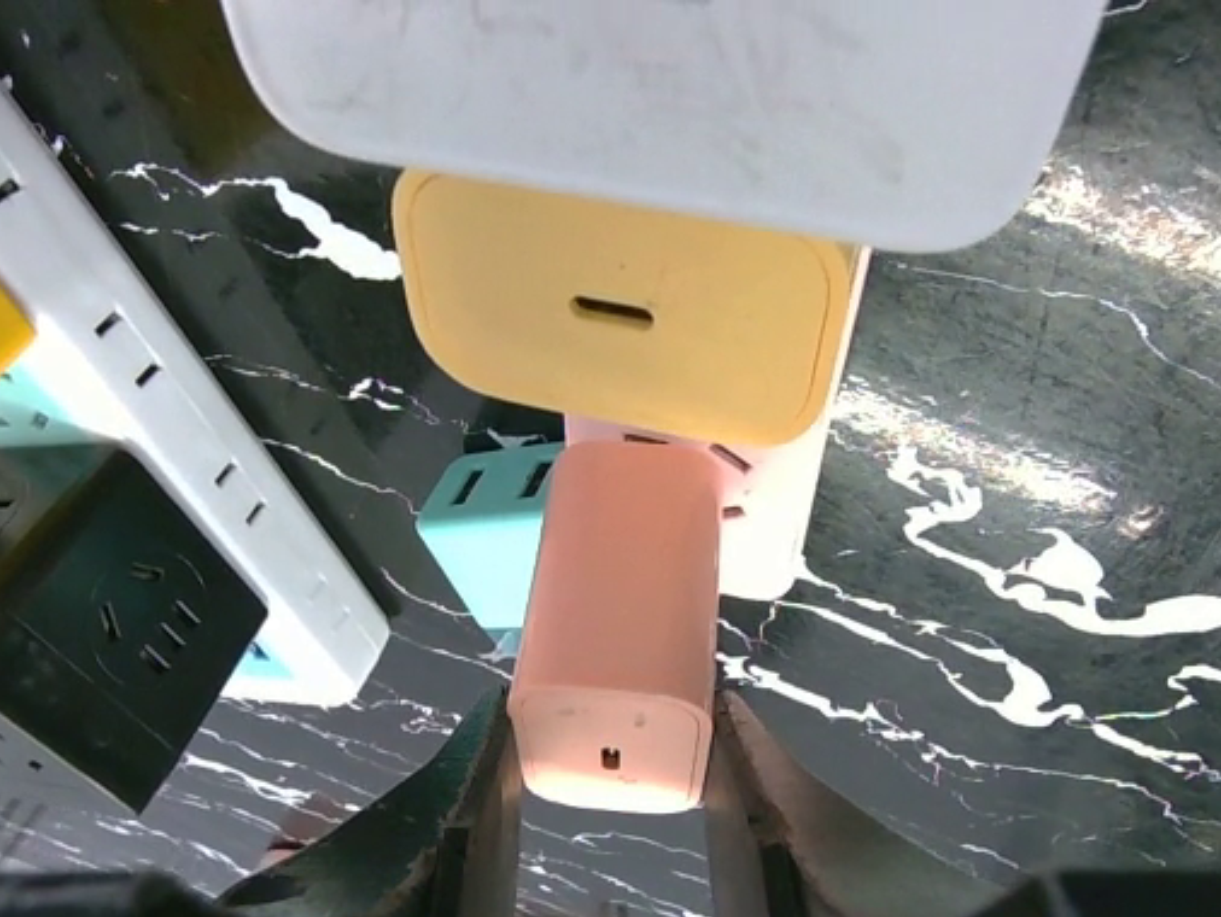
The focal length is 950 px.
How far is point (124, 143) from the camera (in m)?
0.18
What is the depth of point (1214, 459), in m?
0.16
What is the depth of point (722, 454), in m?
0.16
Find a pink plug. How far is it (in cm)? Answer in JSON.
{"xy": [614, 606], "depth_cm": 13.2}
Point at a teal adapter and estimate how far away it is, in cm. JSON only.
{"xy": [478, 512], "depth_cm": 19.6}
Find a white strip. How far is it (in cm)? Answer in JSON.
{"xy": [162, 435], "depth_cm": 20.6}
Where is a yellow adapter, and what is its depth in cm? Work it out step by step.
Pixel: (618, 300)
Endpoints: (403, 279), (841, 353)
Apparent span = √((841 - 403)² + (353 - 279)²) = 444 px
True span ≈ 4.2 cm
Distance = focal length · true span / apparent span = 950 · 4.2 / 444 = 9.0 cm
